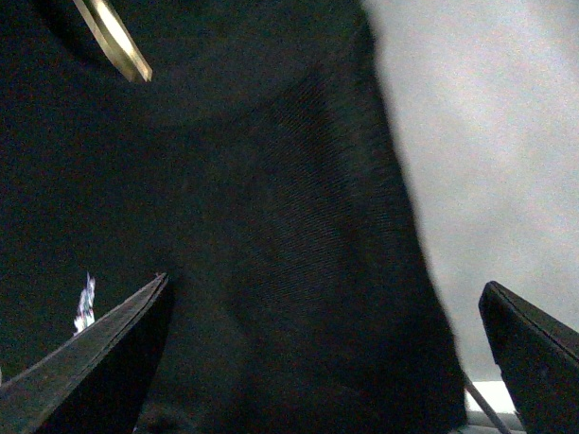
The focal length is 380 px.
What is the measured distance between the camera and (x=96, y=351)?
69 mm

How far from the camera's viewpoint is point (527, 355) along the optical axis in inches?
3.30

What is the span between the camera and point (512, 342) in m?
0.09

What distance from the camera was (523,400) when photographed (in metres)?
0.09

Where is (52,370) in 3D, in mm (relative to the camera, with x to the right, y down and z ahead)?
(-41, 27, 65)

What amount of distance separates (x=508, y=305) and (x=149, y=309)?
85 millimetres

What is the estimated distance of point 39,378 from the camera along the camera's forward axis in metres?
0.06

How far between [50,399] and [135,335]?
0.02 m

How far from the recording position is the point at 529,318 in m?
0.09

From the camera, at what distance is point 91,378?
0.07m

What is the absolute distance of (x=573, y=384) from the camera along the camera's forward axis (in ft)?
0.24

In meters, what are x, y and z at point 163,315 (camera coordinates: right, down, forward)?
(-0.032, 0.025, 0.094)

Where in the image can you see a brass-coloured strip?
(111, 30)

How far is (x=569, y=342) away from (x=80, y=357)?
9.6 centimetres
